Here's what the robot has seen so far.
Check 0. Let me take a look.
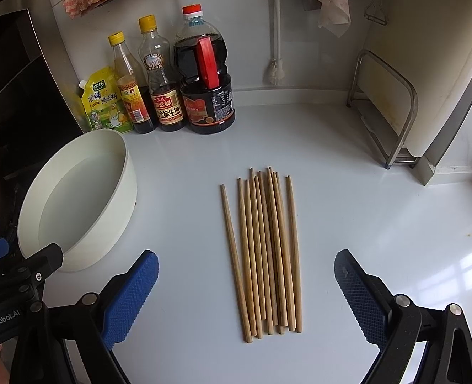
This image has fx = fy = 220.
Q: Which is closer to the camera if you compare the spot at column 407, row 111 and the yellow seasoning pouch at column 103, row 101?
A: the spot at column 407, row 111
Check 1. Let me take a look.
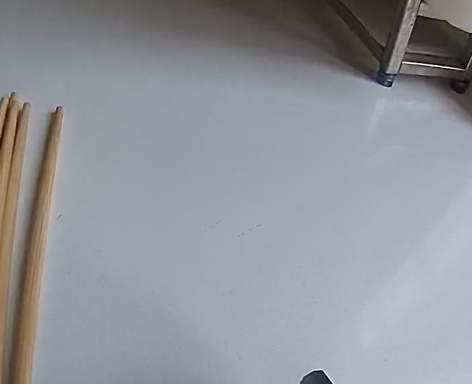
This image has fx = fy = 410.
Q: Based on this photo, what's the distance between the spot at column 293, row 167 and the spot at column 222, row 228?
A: 5.1cm
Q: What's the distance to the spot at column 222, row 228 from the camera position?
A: 17.6cm
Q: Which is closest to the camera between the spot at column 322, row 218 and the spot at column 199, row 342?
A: the spot at column 199, row 342
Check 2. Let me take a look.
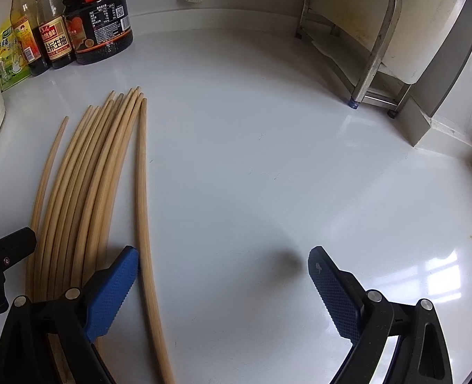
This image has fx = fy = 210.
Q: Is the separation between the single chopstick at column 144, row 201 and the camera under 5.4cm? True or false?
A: false
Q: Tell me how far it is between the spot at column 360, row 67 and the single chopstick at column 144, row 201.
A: 30.9cm
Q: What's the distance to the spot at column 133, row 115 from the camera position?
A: 15.9cm
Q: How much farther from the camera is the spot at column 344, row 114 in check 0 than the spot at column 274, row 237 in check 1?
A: 27.6cm
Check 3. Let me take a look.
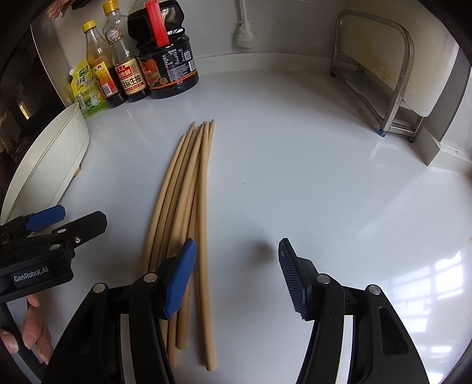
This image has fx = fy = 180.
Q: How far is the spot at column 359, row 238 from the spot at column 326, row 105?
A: 20.2cm
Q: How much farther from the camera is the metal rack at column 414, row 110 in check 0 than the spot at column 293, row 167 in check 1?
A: 3.4cm
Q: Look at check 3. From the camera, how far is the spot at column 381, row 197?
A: 13.9cm
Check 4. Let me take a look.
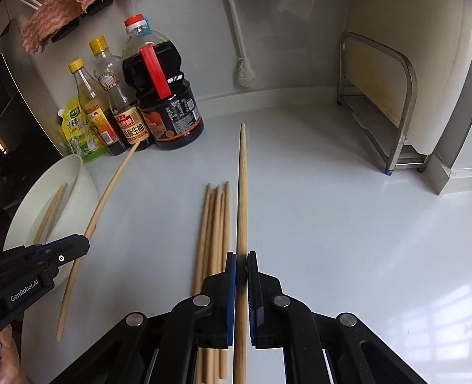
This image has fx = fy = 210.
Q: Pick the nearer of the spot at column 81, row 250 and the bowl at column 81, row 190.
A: the spot at column 81, row 250
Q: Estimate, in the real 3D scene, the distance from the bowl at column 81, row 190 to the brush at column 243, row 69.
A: 34.8cm
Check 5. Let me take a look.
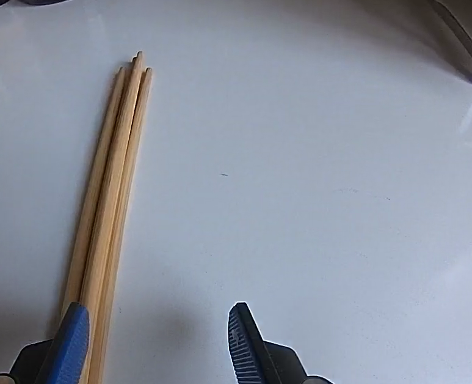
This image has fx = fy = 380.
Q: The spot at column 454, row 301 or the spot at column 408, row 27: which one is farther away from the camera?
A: the spot at column 408, row 27
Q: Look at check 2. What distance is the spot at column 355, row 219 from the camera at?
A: 13.7cm
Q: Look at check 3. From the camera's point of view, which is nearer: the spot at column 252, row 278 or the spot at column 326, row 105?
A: the spot at column 252, row 278
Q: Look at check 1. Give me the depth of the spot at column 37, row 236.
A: 16.0cm
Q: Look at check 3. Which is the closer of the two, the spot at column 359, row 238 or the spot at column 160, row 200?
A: the spot at column 359, row 238
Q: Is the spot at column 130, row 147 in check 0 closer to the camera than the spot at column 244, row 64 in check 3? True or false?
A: false
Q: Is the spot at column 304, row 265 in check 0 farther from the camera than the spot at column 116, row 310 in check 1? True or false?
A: true
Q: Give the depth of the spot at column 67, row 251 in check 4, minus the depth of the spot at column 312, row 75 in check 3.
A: -15.4cm
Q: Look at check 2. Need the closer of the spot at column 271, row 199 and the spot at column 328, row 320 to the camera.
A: the spot at column 328, row 320
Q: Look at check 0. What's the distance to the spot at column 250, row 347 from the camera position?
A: 21.4cm
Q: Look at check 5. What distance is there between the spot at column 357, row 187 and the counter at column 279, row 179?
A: 3.9cm
